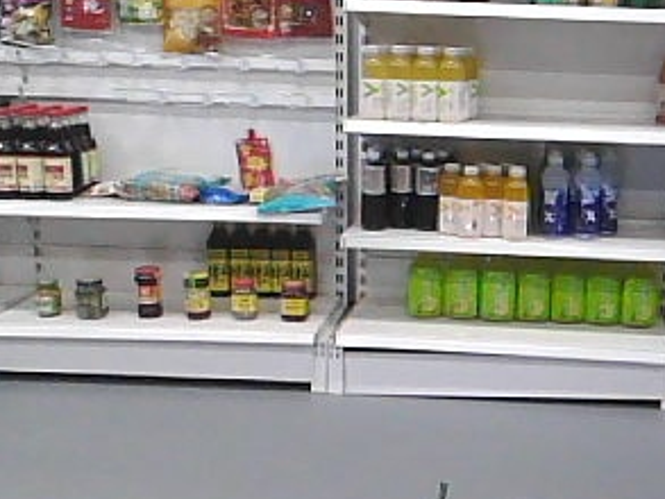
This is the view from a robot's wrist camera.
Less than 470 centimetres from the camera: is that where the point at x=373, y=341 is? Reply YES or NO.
YES
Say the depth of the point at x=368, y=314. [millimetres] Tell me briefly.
The distance between the lens and the point at x=368, y=314 is 3127 millimetres.
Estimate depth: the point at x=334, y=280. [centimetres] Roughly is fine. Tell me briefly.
Relative to the camera, the point at x=334, y=280 sits at a depth of 329 centimetres.
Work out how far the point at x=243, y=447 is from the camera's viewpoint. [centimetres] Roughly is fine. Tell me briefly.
The point at x=243, y=447 sits 260 centimetres from the camera.
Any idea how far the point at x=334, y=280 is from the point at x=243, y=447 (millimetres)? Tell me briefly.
The point at x=243, y=447 lies at a distance from the point at x=334, y=280 of about 809 millimetres.
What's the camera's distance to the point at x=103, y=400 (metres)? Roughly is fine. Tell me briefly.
From the viewpoint of this photo, the point at x=103, y=400 is 2.92 metres away.
